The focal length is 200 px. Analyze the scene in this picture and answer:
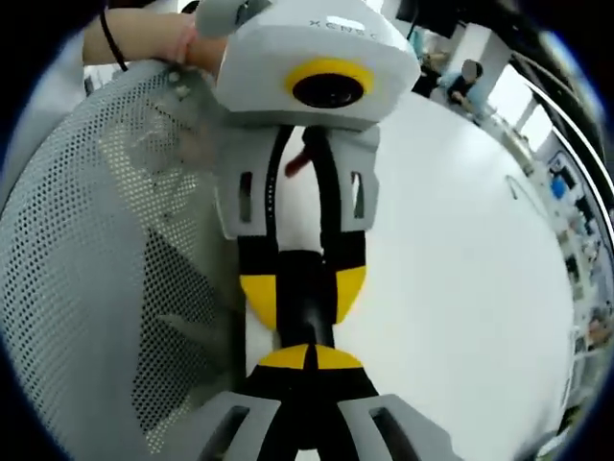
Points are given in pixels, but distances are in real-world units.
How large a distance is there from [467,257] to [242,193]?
10.09 inches

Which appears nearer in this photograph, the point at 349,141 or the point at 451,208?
the point at 349,141

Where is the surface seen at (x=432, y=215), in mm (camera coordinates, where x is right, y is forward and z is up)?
(153, 215, 39)

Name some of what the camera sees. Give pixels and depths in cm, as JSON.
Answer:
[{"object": "remote", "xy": [305, 309], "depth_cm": 12.6}]

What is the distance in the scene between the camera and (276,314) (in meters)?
0.123

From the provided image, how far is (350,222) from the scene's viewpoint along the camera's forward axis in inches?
4.26

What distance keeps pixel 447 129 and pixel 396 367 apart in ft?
1.909

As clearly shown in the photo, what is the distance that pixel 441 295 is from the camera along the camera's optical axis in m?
0.170

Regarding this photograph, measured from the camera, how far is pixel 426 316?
6.23 inches

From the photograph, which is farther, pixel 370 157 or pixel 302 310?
pixel 302 310

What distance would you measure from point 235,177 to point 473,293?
0.855ft

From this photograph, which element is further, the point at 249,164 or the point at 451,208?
the point at 451,208

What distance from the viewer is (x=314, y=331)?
0.121 meters

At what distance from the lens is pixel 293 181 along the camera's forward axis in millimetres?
204

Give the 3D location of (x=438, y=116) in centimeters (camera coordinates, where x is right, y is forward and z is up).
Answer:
(39.9, 42.7, 39.8)

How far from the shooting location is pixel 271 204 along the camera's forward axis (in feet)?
0.351

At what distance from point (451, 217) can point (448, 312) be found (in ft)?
0.432

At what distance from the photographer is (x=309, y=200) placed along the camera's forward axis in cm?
19.6
